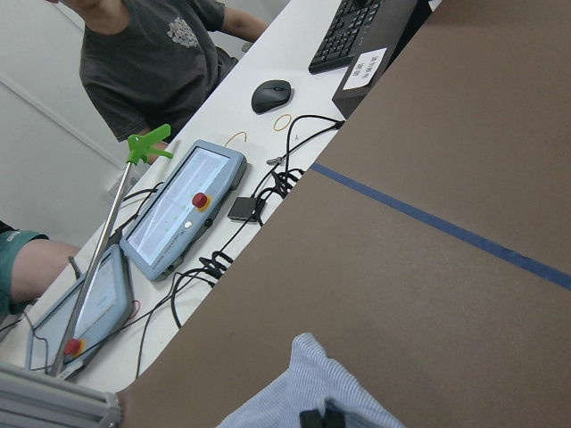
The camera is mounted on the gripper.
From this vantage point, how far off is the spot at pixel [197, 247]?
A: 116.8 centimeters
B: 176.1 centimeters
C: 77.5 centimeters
C
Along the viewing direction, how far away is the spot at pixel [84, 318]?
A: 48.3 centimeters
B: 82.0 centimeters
B
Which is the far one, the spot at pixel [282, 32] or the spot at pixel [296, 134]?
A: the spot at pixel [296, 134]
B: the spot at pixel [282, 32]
B
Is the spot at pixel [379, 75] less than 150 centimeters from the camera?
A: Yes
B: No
A
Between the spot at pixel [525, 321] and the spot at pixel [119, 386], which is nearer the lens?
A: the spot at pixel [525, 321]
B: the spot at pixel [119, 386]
A
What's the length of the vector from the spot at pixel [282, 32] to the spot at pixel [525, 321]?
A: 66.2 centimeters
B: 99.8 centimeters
B
